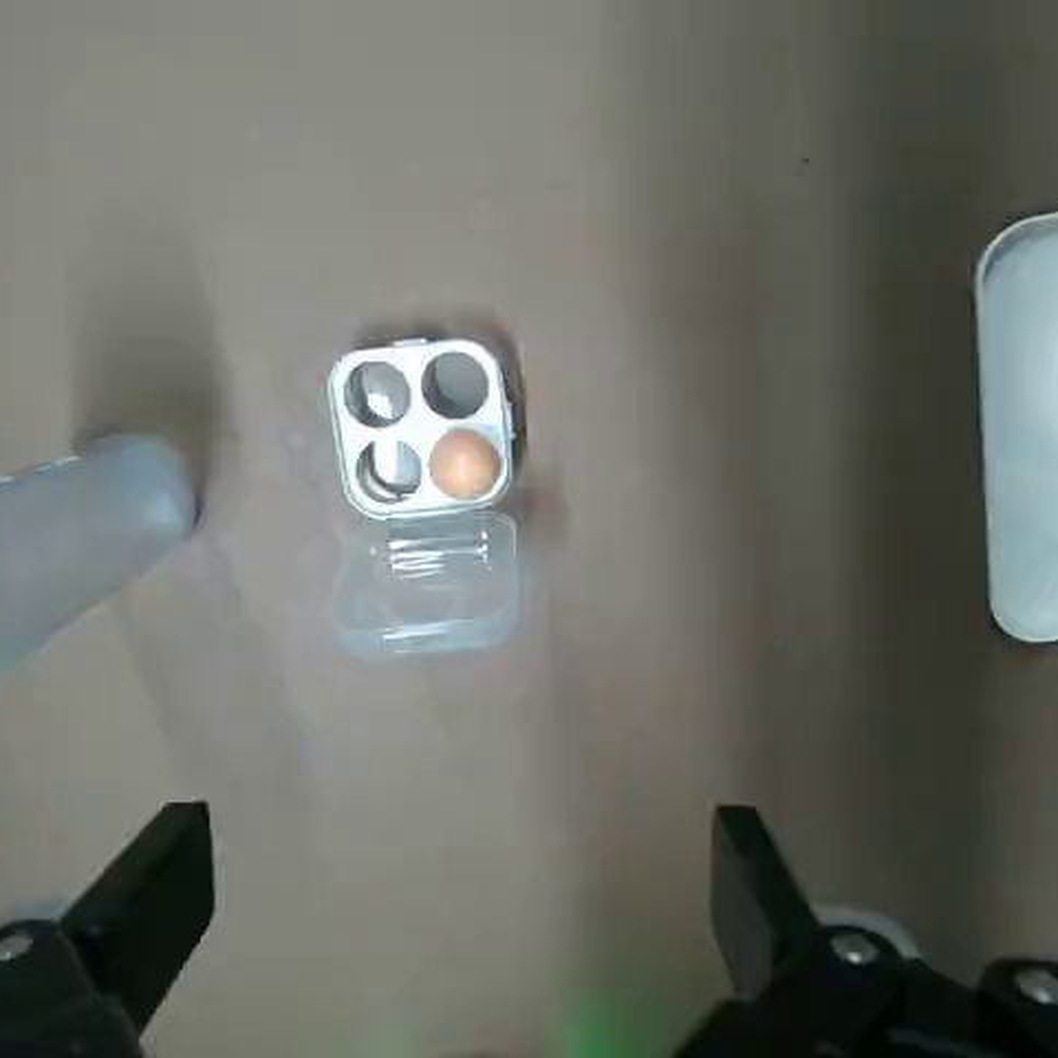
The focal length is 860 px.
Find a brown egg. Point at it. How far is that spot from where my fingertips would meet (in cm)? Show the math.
Where the fingertips would meet: pixel (467, 818), depth: about 15.6 cm
Brown egg: pixel (461, 457), depth: about 49.3 cm
Forward = object depth - fingertip depth = 49.3 - 15.6 = 33.7 cm
Right of the fingertips: about -2.1 cm
Down from the fingertips: about -9.9 cm
Total distance = sqrt(forward^2 + right^2 + down^2) = sqrt(33.7^2 + (-2.1)^2 + (-9.9)^2) = 35.2 cm
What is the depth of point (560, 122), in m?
0.49
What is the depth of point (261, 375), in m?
0.54
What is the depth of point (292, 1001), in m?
0.65
